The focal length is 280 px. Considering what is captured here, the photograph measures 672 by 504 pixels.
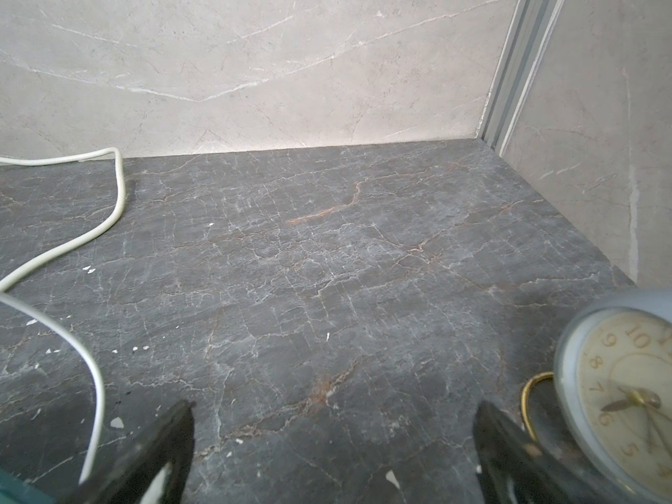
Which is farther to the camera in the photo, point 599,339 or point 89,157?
point 89,157

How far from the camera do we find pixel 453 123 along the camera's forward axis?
1.467 feet

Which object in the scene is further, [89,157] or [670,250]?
[89,157]

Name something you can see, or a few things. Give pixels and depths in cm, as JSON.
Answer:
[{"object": "pale blue round clock", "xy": [665, 393], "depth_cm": 11.6}]

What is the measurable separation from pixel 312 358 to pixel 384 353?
0.163 ft

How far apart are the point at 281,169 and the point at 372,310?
0.236 meters

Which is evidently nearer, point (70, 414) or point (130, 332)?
point (70, 414)

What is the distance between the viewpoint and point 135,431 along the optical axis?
0.165 m

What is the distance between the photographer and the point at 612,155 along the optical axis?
321 mm

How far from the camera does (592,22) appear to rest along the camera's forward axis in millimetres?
335

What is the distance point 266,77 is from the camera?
1.277 feet

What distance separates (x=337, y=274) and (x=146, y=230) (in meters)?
0.205

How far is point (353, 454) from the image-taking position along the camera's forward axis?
0.156 meters

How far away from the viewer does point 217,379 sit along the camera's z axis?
18.6cm

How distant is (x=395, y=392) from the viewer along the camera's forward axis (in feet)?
0.586

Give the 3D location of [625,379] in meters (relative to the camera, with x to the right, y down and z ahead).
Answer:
(0.132, 0.054, 0.127)

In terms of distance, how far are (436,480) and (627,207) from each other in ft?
1.152

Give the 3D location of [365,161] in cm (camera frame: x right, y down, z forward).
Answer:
(4.0, -11.6, 39.1)
